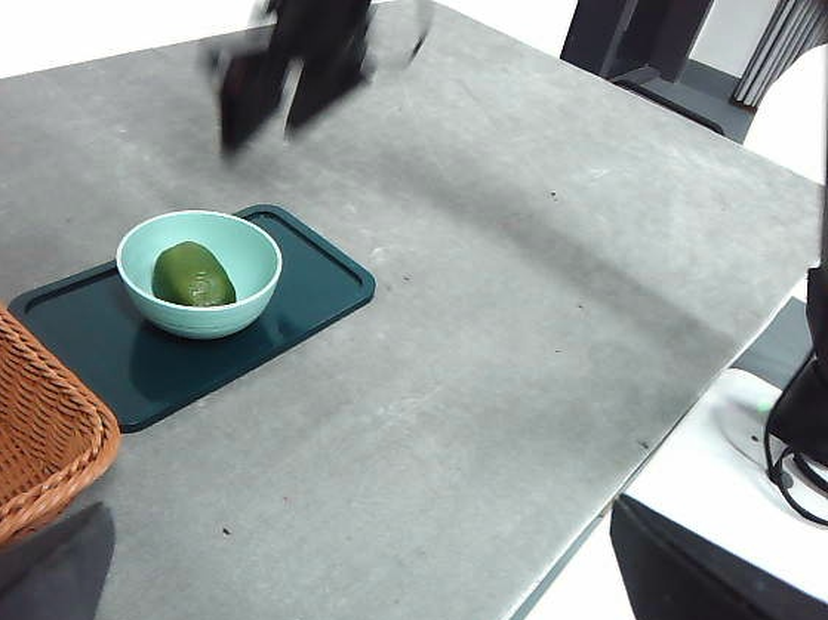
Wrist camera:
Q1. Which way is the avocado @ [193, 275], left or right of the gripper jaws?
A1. left

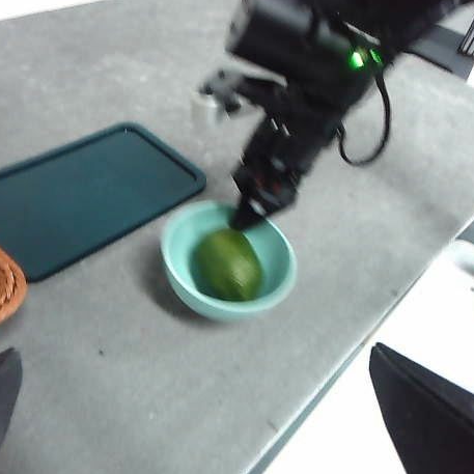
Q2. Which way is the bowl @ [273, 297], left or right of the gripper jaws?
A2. right

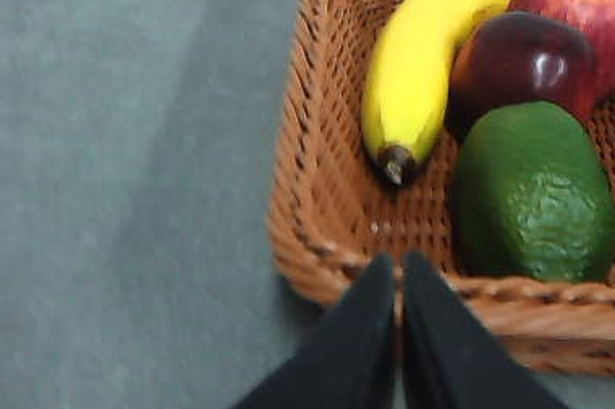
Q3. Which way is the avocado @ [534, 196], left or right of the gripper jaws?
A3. right

